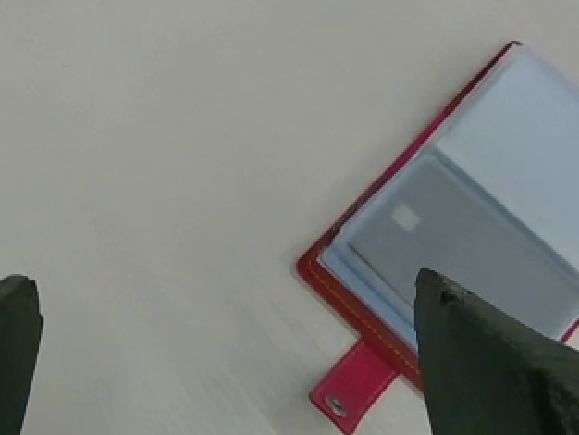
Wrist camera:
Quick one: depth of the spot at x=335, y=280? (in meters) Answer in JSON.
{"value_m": 0.309}
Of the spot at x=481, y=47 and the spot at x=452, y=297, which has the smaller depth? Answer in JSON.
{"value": "spot at x=452, y=297"}
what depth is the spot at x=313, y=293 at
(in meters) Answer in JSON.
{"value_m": 0.311}
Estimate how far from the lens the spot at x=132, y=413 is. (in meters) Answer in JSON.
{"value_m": 0.289}
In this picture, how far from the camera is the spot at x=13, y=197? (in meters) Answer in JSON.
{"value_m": 0.308}
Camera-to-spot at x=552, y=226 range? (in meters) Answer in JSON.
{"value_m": 0.320}
